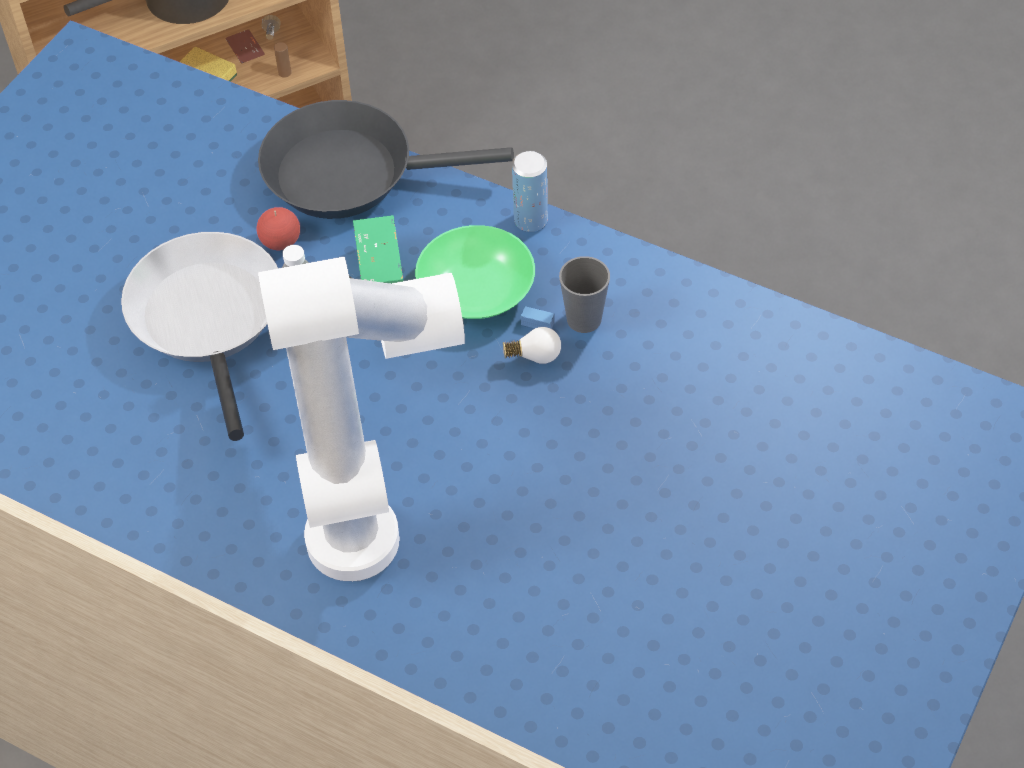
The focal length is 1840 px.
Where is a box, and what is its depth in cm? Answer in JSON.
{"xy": [378, 250], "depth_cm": 276.3}
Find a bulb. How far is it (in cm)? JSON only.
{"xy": [535, 346], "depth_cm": 267.6}
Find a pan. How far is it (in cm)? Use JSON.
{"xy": [346, 158], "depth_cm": 296.1}
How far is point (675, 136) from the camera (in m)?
4.24
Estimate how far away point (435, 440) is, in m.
2.64
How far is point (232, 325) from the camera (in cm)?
276.6
